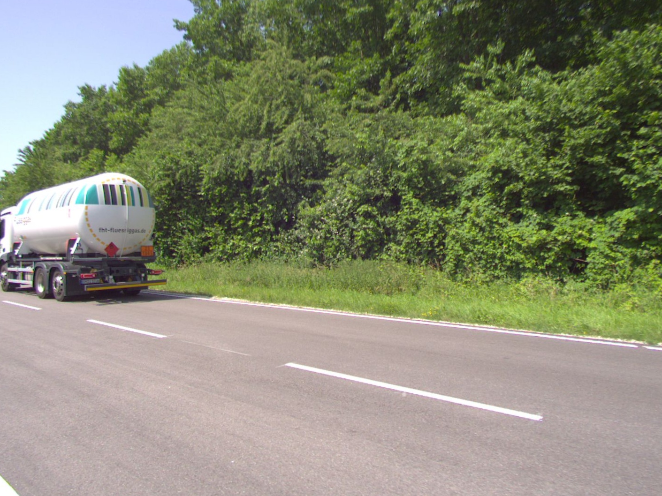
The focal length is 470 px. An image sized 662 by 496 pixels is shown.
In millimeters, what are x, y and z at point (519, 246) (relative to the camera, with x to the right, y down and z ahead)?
(5093, -29, 12891)

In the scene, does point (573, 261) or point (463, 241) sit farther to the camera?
point (463, 241)

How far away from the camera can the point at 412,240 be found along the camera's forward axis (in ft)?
50.1

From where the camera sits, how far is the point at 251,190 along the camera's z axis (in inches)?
806

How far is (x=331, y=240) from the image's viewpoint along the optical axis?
57.5 feet

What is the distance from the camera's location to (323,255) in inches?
676

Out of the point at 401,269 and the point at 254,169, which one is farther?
the point at 254,169

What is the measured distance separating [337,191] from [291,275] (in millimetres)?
4073

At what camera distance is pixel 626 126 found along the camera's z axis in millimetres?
11407

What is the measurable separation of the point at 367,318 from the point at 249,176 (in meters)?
12.6

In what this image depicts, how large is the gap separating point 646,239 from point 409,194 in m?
6.51

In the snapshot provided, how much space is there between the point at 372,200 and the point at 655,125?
827 centimetres

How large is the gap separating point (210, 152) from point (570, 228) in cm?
1858

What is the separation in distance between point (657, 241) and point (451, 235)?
4.98 metres

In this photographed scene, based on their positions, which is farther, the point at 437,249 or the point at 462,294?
the point at 437,249

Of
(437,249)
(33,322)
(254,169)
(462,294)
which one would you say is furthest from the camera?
(254,169)

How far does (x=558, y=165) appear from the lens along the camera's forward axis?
13222 mm

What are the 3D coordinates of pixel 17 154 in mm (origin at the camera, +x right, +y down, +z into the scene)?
(-27219, -7847, 39595)

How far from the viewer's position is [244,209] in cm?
2046

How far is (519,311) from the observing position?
969 cm

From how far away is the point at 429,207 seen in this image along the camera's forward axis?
15.6 metres

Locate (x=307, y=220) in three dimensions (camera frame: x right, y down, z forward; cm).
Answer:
(-92, -106, 1822)

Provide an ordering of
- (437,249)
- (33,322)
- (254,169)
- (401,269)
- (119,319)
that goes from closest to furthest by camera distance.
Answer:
1. (33,322)
2. (119,319)
3. (401,269)
4. (437,249)
5. (254,169)
